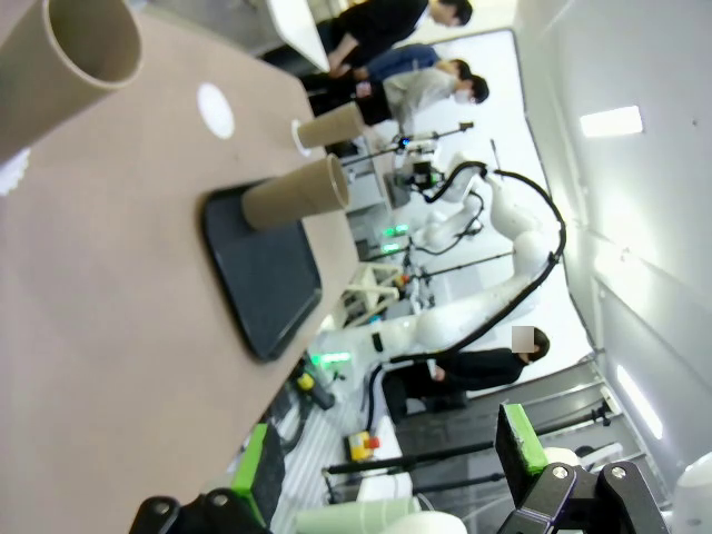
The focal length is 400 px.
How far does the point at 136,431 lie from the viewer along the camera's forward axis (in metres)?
0.318

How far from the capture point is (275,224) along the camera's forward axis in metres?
0.628

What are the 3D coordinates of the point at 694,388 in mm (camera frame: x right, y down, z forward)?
(2534, 860, 2168)

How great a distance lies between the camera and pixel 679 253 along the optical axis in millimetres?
2213

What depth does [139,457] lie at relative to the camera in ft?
1.020

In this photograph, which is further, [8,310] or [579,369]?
[579,369]

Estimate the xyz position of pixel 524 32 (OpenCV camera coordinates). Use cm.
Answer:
(162.7, -233.1, 318.9)

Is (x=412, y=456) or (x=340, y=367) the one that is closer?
(x=412, y=456)

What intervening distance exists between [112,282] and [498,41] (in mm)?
3984

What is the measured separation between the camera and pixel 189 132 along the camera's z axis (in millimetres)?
516

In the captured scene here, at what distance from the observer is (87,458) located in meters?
0.255

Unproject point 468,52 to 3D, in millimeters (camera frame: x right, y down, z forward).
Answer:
(1057, -2075, 3308)

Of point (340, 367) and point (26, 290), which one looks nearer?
point (26, 290)

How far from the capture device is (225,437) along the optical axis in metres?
0.442

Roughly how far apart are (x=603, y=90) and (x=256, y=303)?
10.809 ft

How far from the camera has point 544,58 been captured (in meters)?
3.314

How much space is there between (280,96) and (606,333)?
4.303 metres

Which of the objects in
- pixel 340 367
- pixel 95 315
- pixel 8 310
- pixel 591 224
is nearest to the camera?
pixel 8 310

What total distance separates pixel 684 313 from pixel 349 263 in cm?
268.2

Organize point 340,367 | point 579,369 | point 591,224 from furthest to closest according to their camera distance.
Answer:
1. point 579,369
2. point 591,224
3. point 340,367

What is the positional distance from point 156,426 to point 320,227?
2.279ft

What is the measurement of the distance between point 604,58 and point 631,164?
0.858 m

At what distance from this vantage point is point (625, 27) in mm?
1919
